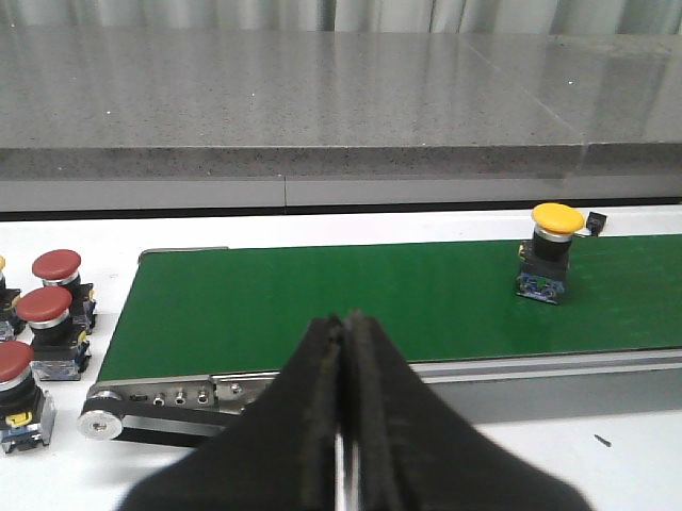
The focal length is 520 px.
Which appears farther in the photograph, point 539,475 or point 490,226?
point 490,226

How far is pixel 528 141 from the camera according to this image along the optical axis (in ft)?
2.138

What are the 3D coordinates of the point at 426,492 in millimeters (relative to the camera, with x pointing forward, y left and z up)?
(57, -9, -28)

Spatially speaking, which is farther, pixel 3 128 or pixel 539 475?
pixel 3 128

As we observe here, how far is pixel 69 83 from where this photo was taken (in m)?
0.775

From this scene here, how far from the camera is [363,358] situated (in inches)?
3.73

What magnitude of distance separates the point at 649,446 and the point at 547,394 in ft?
0.255

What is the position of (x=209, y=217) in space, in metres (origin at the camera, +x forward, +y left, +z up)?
(0.656, 0.166, 0.018)

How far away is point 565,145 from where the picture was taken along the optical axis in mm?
647

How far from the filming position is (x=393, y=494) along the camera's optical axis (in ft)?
0.208

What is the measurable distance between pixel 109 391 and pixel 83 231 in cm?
33.5

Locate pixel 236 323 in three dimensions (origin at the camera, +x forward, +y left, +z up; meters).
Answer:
(0.398, 0.081, -0.070)

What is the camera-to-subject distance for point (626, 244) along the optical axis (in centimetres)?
50.3

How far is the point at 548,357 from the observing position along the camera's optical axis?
14.90 inches

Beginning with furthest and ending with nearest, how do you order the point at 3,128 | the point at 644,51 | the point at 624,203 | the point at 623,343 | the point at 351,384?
1. the point at 644,51
2. the point at 624,203
3. the point at 3,128
4. the point at 623,343
5. the point at 351,384

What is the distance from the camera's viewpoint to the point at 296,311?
1.353 ft

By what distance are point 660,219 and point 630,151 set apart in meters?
0.101

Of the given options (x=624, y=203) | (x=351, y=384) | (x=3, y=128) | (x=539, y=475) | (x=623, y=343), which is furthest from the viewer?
(x=624, y=203)

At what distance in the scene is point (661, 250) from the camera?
0.496 m

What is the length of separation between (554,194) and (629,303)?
0.992 feet

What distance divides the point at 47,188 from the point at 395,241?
417 millimetres

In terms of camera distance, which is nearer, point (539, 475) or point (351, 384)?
point (539, 475)

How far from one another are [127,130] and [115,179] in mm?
64
